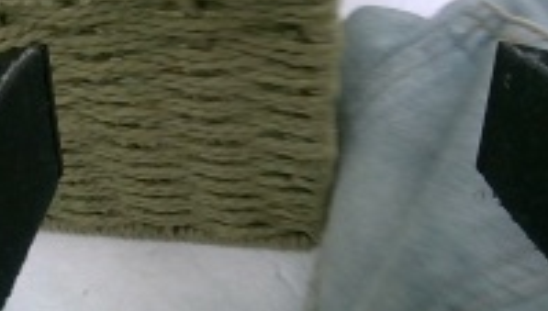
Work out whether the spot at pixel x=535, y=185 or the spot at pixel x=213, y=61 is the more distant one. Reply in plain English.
Comparing the spot at pixel x=535, y=185 with the spot at pixel x=213, y=61, the object at greater depth is the spot at pixel x=213, y=61.

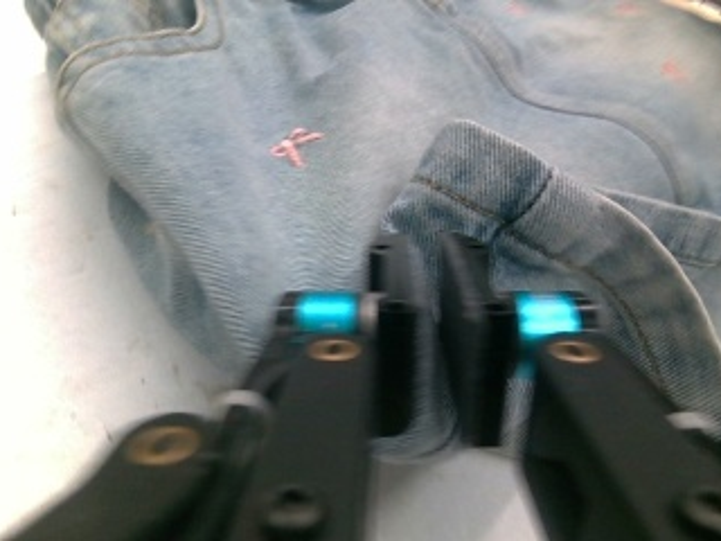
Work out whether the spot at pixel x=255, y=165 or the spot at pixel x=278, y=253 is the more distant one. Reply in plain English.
Comparing the spot at pixel x=255, y=165 with the spot at pixel x=278, y=253, the object at greater depth is the spot at pixel x=255, y=165.

